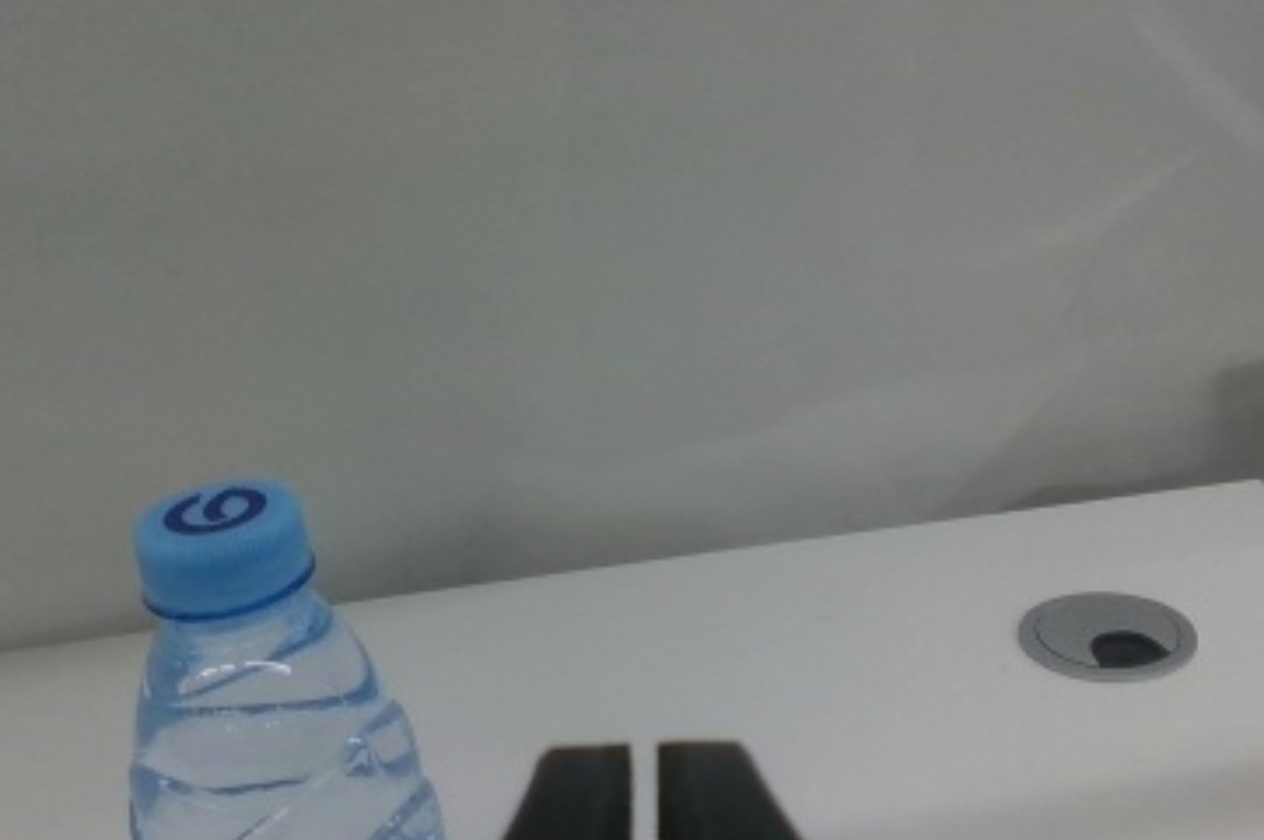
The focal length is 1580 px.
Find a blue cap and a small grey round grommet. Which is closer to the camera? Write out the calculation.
Blue cap: at (225, 558), depth ≈ 27.4 cm
Small grey round grommet: at (1104, 635), depth ≈ 53.3 cm
Comparison: 27.4 < 53.3
Closer: blue cap
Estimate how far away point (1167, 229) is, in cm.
62.5
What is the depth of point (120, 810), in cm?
50.4
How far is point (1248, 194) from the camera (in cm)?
62.5
